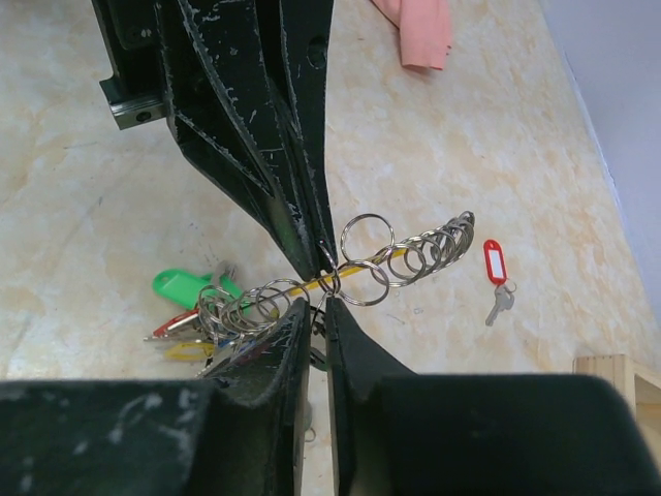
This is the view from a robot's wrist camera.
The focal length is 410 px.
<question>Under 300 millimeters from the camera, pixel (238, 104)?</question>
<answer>yes</answer>
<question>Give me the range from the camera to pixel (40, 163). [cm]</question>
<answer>25.4 centimeters</answer>
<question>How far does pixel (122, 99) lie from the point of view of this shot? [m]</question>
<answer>0.151 meters</answer>
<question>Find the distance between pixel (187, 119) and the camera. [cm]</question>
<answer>14.6 centimeters</answer>
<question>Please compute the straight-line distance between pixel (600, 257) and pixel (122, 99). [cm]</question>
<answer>55.7 centimeters</answer>
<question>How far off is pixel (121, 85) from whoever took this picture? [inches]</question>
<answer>5.8 inches</answer>
